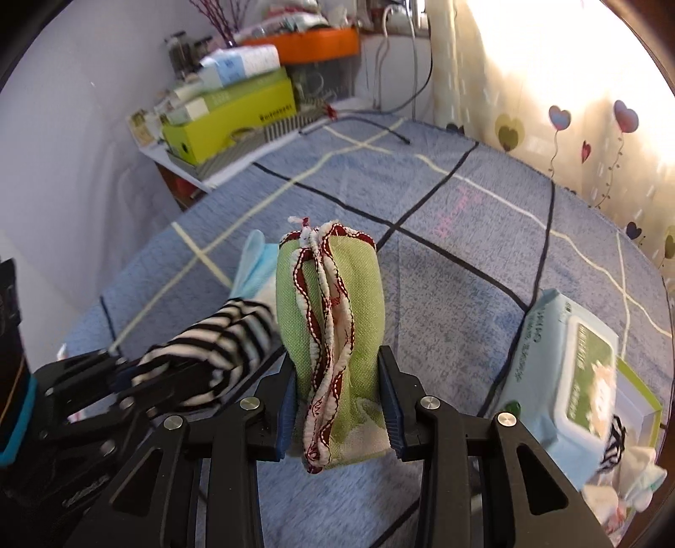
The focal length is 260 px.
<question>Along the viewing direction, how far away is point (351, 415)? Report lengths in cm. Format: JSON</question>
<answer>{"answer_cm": 10.0}</answer>
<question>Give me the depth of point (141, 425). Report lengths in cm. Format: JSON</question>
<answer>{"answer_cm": 8.1}</answer>
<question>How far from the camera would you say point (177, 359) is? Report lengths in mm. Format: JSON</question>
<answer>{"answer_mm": 108}</answer>
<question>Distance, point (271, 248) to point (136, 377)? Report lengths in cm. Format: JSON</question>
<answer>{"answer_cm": 16.9}</answer>
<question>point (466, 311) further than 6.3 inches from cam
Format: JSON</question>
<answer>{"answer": true}</answer>
